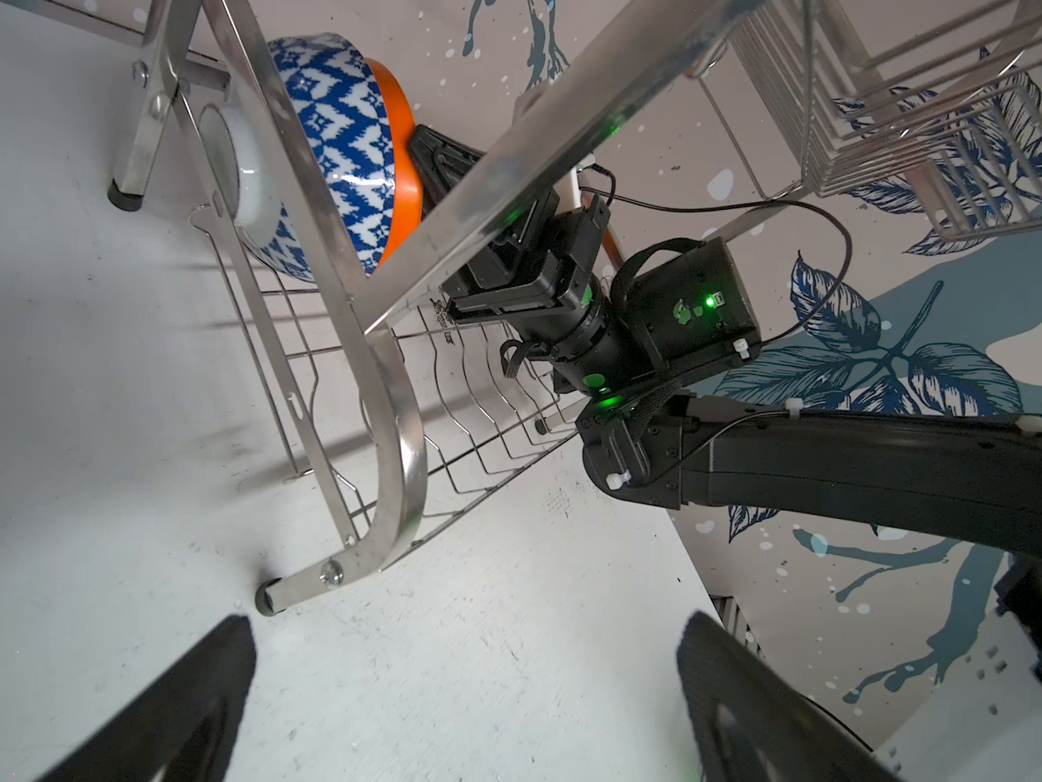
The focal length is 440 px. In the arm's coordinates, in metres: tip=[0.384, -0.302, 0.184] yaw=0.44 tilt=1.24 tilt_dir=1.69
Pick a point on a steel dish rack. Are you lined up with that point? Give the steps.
Steel dish rack: pixel (455, 427)
Spot straight below the gripper: (199, 690)
Offset right in the image ~ 0.144 m
Offset up in the image ~ 0.182 m
Image right, in the arm's axes = (cos(yaw), sin(yaw)) = (cos(0.44), sin(0.44)) = (0.905, 0.426)
Image up, in the arm's axes = (-sin(yaw), cos(yaw)) = (-0.426, 0.905)
Move = offset right * image right + offset up * image up = 0.144 * (0.905, 0.426) + 0.182 * (-0.426, 0.905) = (0.053, 0.226) m
Goal = tip + move = (0.384, -0.302) + (0.053, 0.226) = (0.437, -0.076) m
Distance to move = sqrt(0.053**2 + 0.226**2) = 0.232 m
Lined up (within 0.02 m)? 0.232 >= 0.02, so no
